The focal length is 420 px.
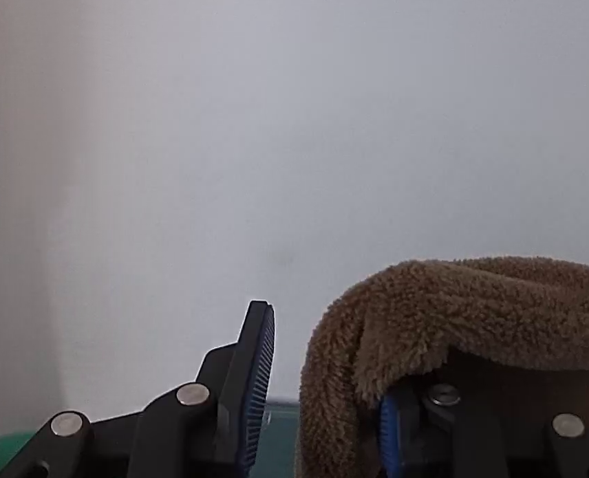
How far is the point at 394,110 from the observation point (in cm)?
66.6

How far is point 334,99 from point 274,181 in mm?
170

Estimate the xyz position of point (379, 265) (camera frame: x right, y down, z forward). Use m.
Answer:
(0.149, 0.048, 0.733)

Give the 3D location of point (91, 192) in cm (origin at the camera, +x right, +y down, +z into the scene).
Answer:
(-37.3, -7.7, 70.8)

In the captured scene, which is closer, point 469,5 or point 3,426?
point 469,5

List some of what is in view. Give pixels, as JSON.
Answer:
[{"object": "fuzzy brown fleece garment", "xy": [530, 320]}]

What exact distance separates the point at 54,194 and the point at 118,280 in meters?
0.205

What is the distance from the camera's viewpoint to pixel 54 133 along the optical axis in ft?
2.238

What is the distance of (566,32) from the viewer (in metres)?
0.614

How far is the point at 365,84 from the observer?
2.154 feet

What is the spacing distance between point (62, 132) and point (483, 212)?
0.786 meters

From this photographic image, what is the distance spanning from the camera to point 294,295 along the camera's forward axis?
74.8 centimetres

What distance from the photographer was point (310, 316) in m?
0.758

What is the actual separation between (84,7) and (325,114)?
498 mm

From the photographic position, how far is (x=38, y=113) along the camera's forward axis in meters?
0.673

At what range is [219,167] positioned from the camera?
69.4 cm
